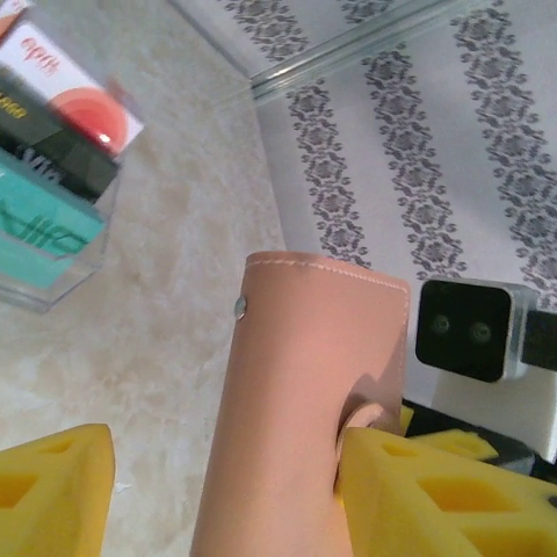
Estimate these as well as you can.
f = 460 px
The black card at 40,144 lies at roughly 9.3 in from the camera.
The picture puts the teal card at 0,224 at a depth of 9.0 in.
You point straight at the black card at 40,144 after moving 3.8 in to the left and 1.3 in up.
